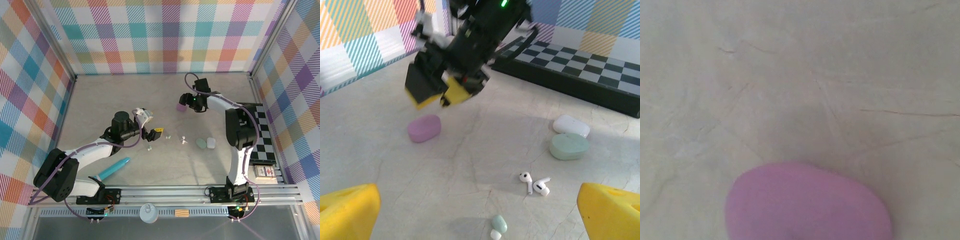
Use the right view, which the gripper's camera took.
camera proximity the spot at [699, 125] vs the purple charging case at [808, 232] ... the purple charging case at [808, 232]
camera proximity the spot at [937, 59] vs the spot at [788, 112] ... the spot at [937, 59]
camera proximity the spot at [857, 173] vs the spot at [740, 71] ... the spot at [857, 173]
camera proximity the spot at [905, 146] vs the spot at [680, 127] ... the spot at [905, 146]
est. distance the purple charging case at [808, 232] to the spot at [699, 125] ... 8.3 centimeters
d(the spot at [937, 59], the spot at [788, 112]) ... 6.1 centimeters
